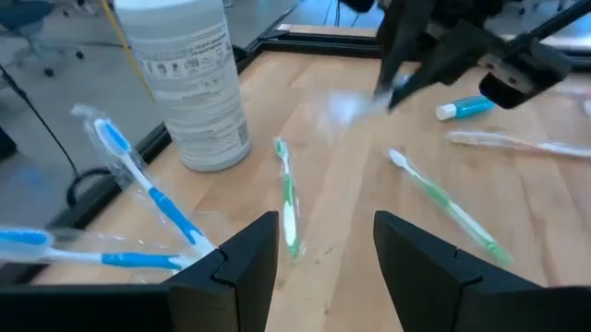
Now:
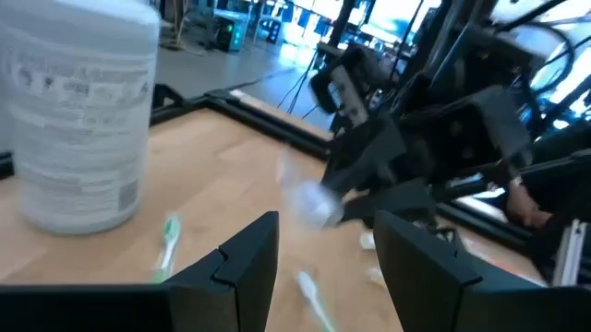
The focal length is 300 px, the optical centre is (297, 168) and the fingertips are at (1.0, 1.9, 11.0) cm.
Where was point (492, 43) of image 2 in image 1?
out of view
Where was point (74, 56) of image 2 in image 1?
[180, 41]
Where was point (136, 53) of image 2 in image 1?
[214, 21]
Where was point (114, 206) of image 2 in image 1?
[238, 142]
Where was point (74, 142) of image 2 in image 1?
[201, 103]
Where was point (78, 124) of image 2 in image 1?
[199, 90]
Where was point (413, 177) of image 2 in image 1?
[457, 21]
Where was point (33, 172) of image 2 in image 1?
[184, 133]
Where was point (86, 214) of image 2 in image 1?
[224, 152]
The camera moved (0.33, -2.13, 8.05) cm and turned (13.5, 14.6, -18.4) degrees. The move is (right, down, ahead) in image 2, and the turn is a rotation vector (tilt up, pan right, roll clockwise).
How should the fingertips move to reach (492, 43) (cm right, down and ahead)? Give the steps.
Same point in image 1: out of view, so can't triangulate
Depth ≈ 22.0 cm
Right of the camera ≈ 14.5 cm
Down from the camera ≈ -9.3 cm
Offset = (right, down, depth) - fingertips = (14.5, -9.3, 22.0) - (1.0, 1.9, 11.0) = (13.5, -11.2, 11.0) cm
Would closing now pinch that exact spot? no
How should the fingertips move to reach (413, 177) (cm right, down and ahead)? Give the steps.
Same point in image 1: (457, 21)
Lens distortion: small, but the shift is too small to rely on once the turn is undone
Depth ≈ 21.6 cm
Right of the camera = (x - centre x) · depth / focal length = (413 - 297) · 21.6 / 300 = 8.4 cm
Down from the camera = (y - centre y) · depth / focal length = (177 - 168) · 21.6 / 300 = 0.6 cm
Offset = (right, down, depth) - fingertips = (8.4, 0.6, 21.6) - (1.0, 1.9, 11.0) = (7.4, -1.3, 10.6) cm
Would closing now pinch that exact spot? no
